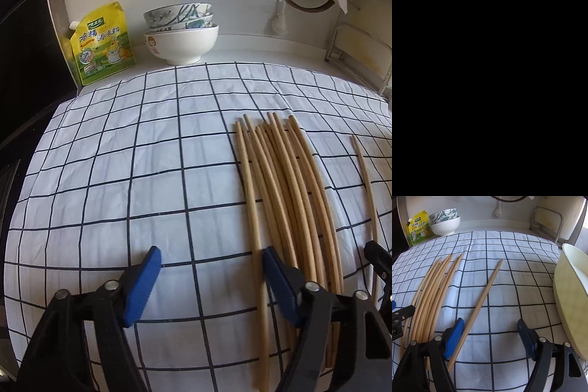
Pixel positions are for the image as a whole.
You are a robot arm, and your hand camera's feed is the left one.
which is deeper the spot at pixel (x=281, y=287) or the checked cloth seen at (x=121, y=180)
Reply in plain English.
It would be the checked cloth seen at (x=121, y=180).

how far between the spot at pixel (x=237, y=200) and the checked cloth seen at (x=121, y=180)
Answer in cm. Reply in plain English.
I'd say 10.2 cm.

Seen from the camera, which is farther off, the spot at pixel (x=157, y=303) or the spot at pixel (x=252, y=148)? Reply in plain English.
Probably the spot at pixel (x=252, y=148).

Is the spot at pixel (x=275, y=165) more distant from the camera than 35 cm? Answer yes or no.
No

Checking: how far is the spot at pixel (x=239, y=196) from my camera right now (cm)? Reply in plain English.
Depth: 14.0 cm.

